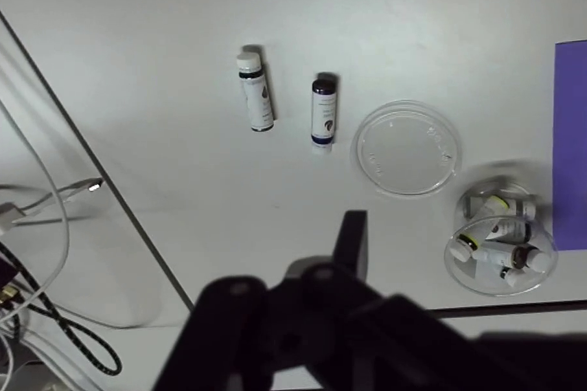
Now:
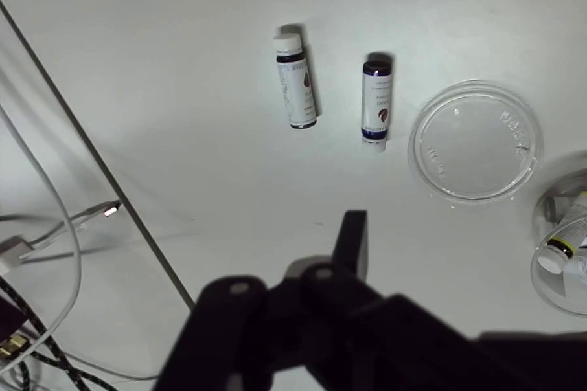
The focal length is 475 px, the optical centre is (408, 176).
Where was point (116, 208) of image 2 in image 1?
[99, 184]
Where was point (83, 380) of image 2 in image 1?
[71, 328]
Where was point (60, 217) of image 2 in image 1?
[49, 189]
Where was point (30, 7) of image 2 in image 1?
[24, 14]
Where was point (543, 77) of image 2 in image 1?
[462, 102]
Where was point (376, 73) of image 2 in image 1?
[322, 92]
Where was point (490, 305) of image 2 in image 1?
[420, 280]
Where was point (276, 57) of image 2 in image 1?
[239, 73]
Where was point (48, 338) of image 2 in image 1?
[41, 294]
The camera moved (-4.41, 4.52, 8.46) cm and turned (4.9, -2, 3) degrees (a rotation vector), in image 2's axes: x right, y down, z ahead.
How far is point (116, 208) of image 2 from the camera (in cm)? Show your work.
Same point in image 1: (99, 184)
Lens distortion: small
With the camera's turn undone = (99, 184) rotated by (-4.9, 2, -3) degrees = (122, 240)
Shift in y = 240 - 208 = 32 px
Pixels from centre = 240 - 176 = 64 px
Depth = (focal length * move down - pixels from centre * move ahead) / shift = (475 * 4.52 - 64 * 8.46) / 32 = (2147 - 541.44) / 32 = 1605.56 / 32 = 50.2 cm
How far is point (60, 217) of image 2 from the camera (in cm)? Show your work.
Same point in image 1: (49, 189)
Lens distortion: small
With the camera's turn undone = (49, 189) rotated by (-4.9, 2, -3) degrees = (74, 247)
Shift in y = 247 - 217 = 30 px
Pixels from centre = 247 - 176 = 71 px
Depth = (focal length * move down - pixels from centre * move ahead) / shift = (475 * 4.52 - 71 * 8.46) / 30 = (2147 - 600.66) / 30 = 1546.34 / 30 = 51.5 cm
